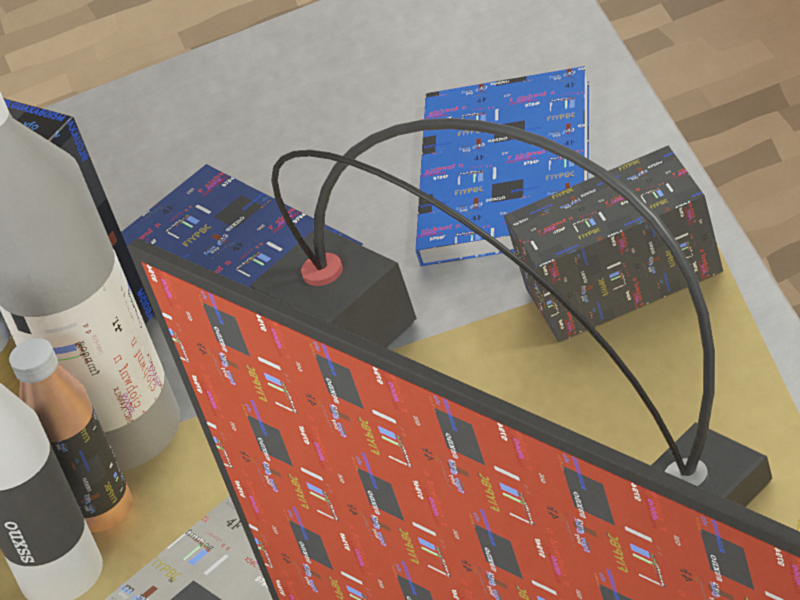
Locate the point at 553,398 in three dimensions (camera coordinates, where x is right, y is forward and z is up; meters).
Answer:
(0.107, 2.172, -0.069)

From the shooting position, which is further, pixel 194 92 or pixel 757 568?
pixel 194 92

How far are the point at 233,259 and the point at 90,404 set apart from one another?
249 mm

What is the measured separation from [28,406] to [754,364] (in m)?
0.496

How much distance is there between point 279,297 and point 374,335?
7.3 centimetres

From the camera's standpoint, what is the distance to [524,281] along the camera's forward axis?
2.253 meters

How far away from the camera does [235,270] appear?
2342 mm

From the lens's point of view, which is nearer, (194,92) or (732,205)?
(194,92)

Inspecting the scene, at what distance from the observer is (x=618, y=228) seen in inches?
85.57

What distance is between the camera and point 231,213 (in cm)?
239.4

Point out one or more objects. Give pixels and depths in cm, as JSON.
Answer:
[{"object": "book", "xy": [495, 162], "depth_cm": 235.5}]

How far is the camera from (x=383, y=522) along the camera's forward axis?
1730 mm

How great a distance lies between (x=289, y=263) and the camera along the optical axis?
2258 mm

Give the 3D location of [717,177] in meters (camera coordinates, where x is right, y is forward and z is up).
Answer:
(0.355, 3.492, 0.137)

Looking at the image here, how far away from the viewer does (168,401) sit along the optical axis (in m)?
2.233

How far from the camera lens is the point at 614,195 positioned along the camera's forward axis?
7.220ft

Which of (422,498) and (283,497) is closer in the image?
(422,498)

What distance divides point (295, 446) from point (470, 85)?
74.2 cm
